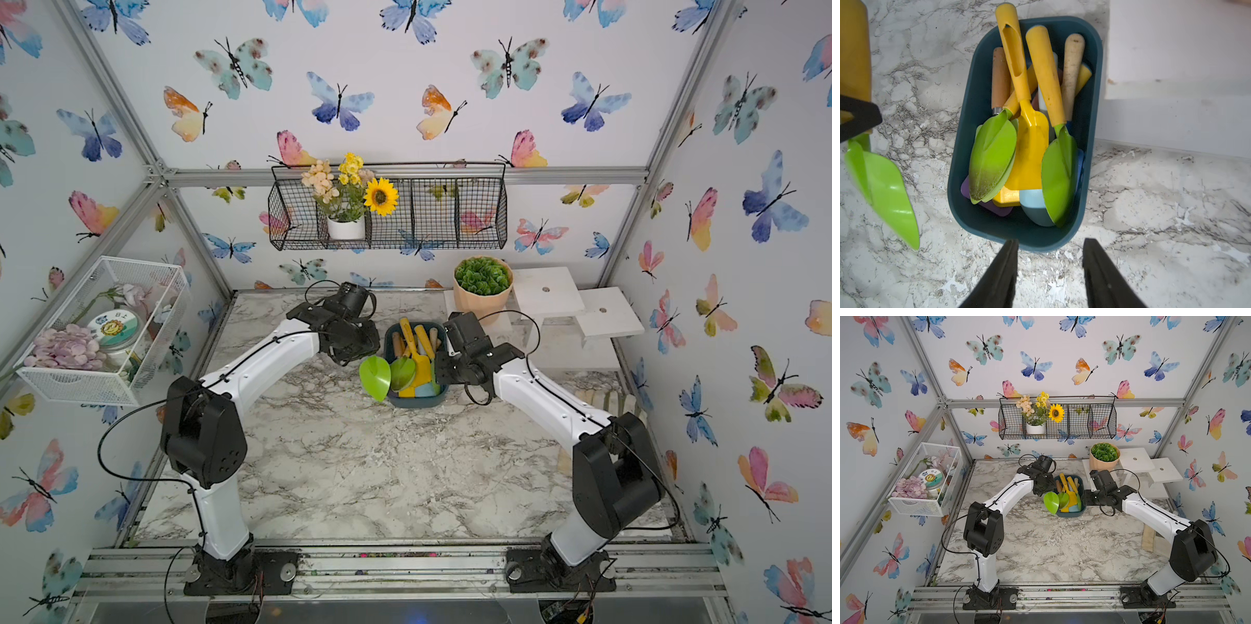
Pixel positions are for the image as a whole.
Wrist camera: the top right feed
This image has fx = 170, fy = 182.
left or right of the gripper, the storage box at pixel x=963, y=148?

left

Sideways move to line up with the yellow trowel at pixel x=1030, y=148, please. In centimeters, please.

2.0 to the left

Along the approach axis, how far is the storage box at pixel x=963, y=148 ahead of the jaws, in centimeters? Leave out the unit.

13.2

